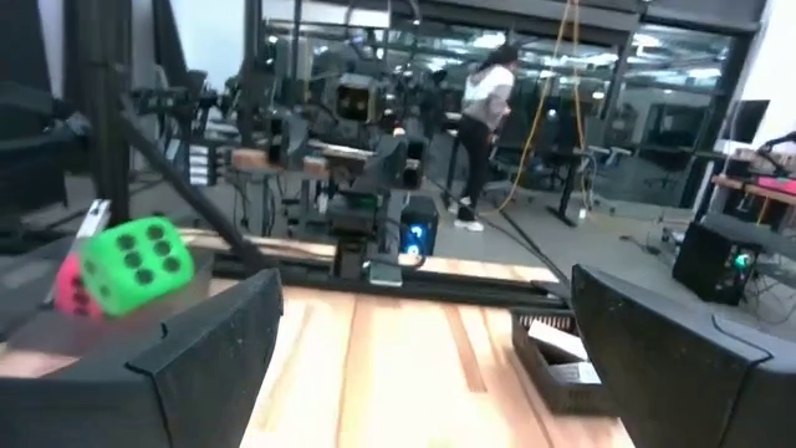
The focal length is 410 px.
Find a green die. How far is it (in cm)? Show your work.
Location: (138, 264)
Opposite edges: (116, 226), (152, 300)
Size in the image = sqrt((152 - 116)^2 + (300 - 226)^2) = 82 px
True size ≈ 8.0 cm
Distance = focal length * true size / size in the image = 410 * 8.0 / 82 = 40.0 cm
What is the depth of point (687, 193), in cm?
464.9
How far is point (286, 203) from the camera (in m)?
2.910
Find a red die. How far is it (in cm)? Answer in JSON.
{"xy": [71, 289], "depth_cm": 42.0}
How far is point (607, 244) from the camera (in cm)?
366.8
